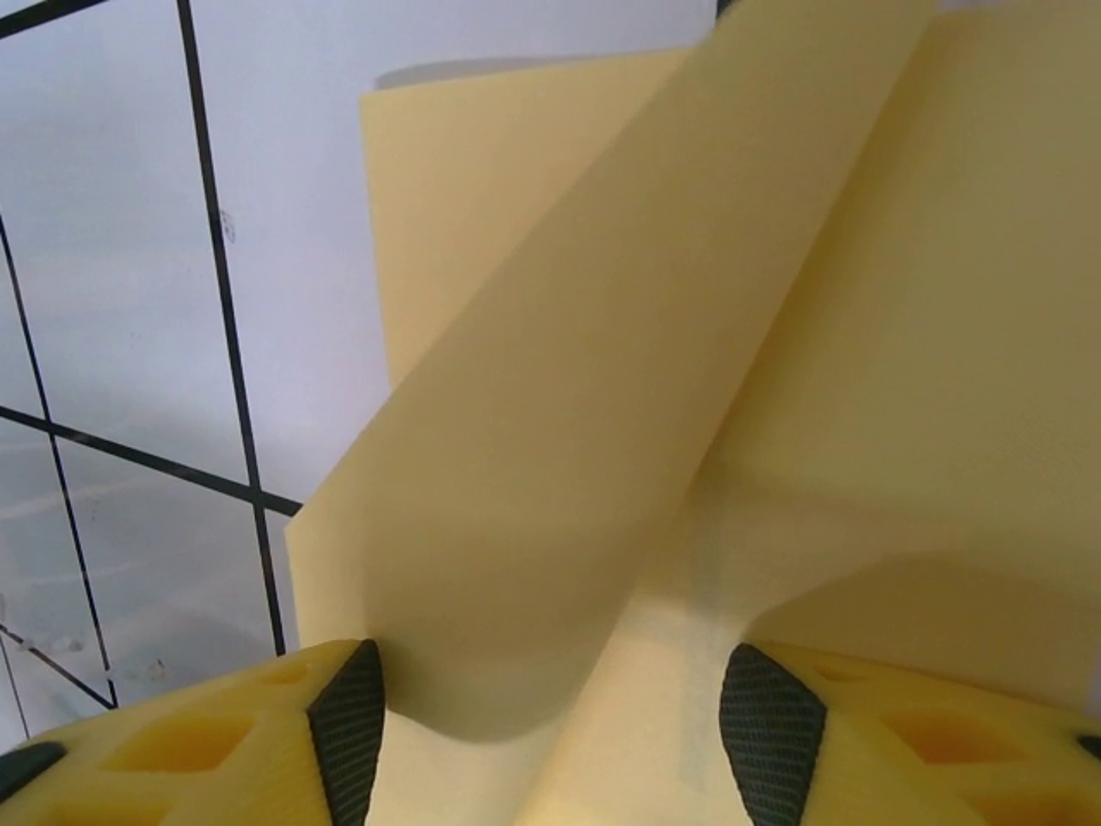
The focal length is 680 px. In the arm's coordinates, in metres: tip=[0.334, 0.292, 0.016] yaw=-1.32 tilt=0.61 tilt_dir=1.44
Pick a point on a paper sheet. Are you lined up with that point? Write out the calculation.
Paper sheet: at (484, 529)
Where the gripper would land if it went straight down: (578, 658)
Gap right in the picture ≈ -0.012 m
Gap up in the picture ≈ 0.019 m
Picture right, in the arm's axes = (cos(yaw), sin(yaw)) = (cos(-1.32), sin(-1.32)) = (0.248, -0.969)
Picture up, in the arm's axes = (-sin(yaw), cos(yaw)) = (0.969, 0.248)
Move = gap right * picture right + gap up * picture up = -0.012 * (0.248, -0.969) + 0.019 * (0.969, 0.248) = (0.015, 0.016) m
Target = tip + move = (0.334, 0.292) + (0.015, 0.016) = (0.349, 0.308) m
Distance to move = sqrt(0.015^2 + 0.016^2) = 0.022 m
Lined up (within 0.02 m)? 0.022 >= 0.02, so no
